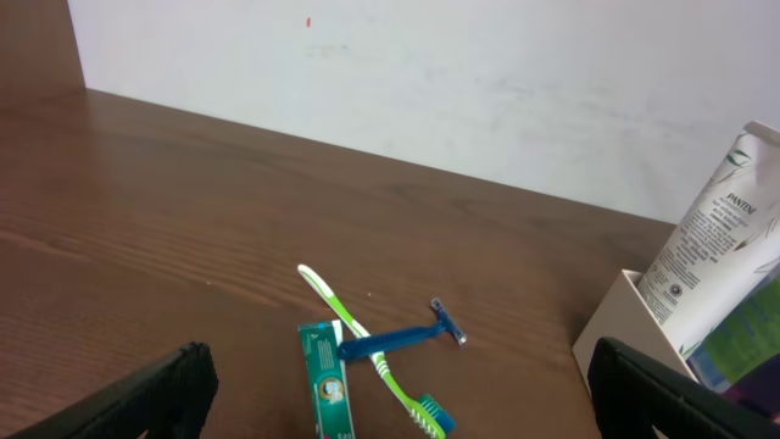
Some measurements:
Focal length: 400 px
**Which direction along the image's vertical axis must the gripper shift to point at the green toothbrush located at column 423, row 409?
[A] down [B] up**
A

**If the end effector travels 69 mm straight along where it's pointed, does it stop short of the green toothbrush located at column 423, row 409?
[A] No [B] Yes**
B

**Where's the tube located at column 719, row 255 relative to the claw, left or right?
[A] right [B] left**
A

**Along the line the hand is pointing, how far ahead of the fingertips does the tube located at column 719, row 255 lie?
[A] 81 mm [B] 384 mm [C] 228 mm [D] 136 mm**
D

**Let me know the depth of the green toothpaste box located at column 321, row 334.
[A] 596 mm [B] 294 mm [C] 1209 mm [D] 145 mm**
B

